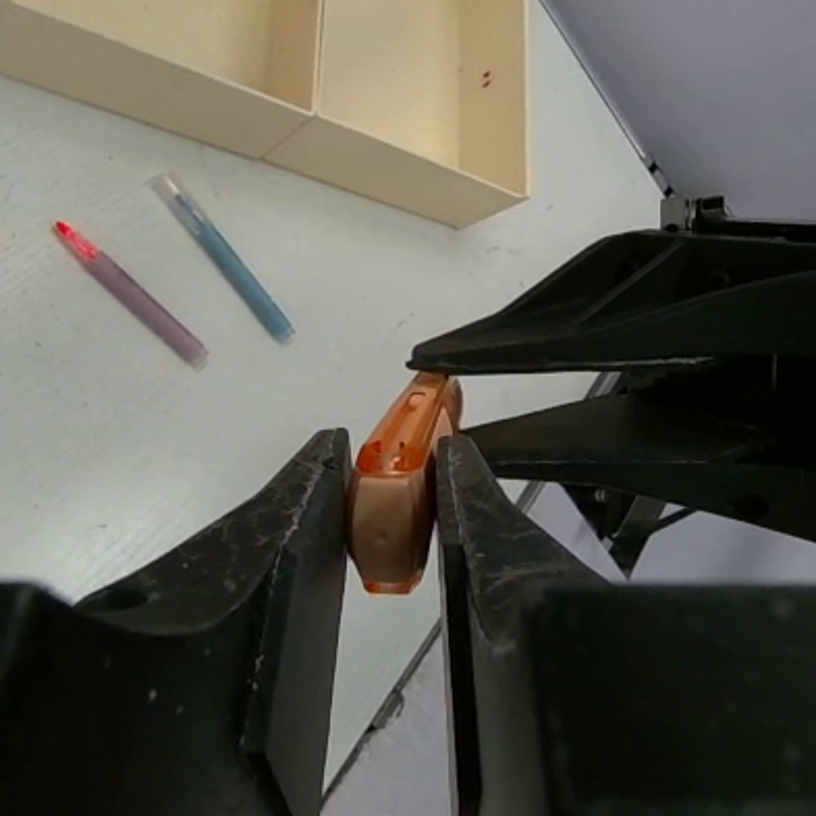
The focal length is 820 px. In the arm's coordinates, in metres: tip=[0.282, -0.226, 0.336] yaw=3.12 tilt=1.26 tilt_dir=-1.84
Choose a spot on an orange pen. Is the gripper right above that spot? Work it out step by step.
Orange pen: at (393, 466)
Going straight down, the gripper lands at: (393, 452)
Offset right in the picture ≈ -0.008 m
Offset up in the picture ≈ -0.005 m
Picture right, in the arm's axes = (cos(yaw), sin(yaw)) = (cos(3.12), sin(3.12)) = (-1.000, 0.022)
Picture up, in the arm's axes = (-sin(yaw), cos(yaw)) = (-0.022, -1.000)
Move = offset right * picture right + offset up * picture up = -0.008 * (-1.000, 0.022) + (-0.005) * (-0.022, -1.000) = (0.008, 0.005) m
New position = tip + move = (0.282, -0.226) + (0.008, 0.005) = (0.290, -0.221) m
Length of the move = sqrt(0.008^2 + 0.005^2) = 0.009 m
Lined up (within 0.02 m)? 0.009 < 0.02, so yes
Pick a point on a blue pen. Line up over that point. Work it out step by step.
Blue pen: at (169, 185)
Going straight down, the gripper lands at: (393, 452)
Offset right in the picture ≈ 0.056 m (measured in the arm's xy plane; from this camera angle, the point appears left of the landing spot)
Offset up in the picture ≈ 0.208 m
Picture right, in the arm's axes = (cos(yaw), sin(yaw)) = (cos(3.12), sin(3.12)) = (-1.000, 0.022)
Picture up, in the arm's axes = (-sin(yaw), cos(yaw)) = (-0.022, -1.000)
Move = offset right * picture right + offset up * picture up = 0.056 * (-1.000, 0.022) + 0.208 * (-0.022, -1.000) = (-0.061, -0.207) m
New position = tip + move = (0.282, -0.226) + (-0.061, -0.207) = (0.221, -0.433) m
Length of the move = sqrt((-0.061)^2 + (-0.207)^2) = 0.216 m
Already lined up (within 0.02 m)? 0.216 >= 0.02, so no
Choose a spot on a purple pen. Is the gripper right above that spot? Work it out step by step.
Purple pen: at (98, 264)
Going straight down, the gripper lands at: (393, 452)
Offset right in the picture ≈ 0.022 m (measured in the arm's xy plane; from this camera angle, the point appears left of the landing spot)
Offset up in the picture ≈ 0.150 m
Picture right, in the arm's axes = (cos(yaw), sin(yaw)) = (cos(3.12), sin(3.12)) = (-1.000, 0.022)
Picture up, in the arm's axes = (-sin(yaw), cos(yaw)) = (-0.022, -1.000)
Move = offset right * picture right + offset up * picture up = 0.022 * (-1.000, 0.022) + 0.150 * (-0.022, -1.000) = (-0.025, -0.150) m
New position = tip + move = (0.282, -0.226) + (-0.025, -0.150) = (0.257, -0.376) m
Length of the move = sqrt((-0.025)^2 + (-0.150)^2) = 0.152 m
Lined up (within 0.02 m)? 0.152 >= 0.02, so no
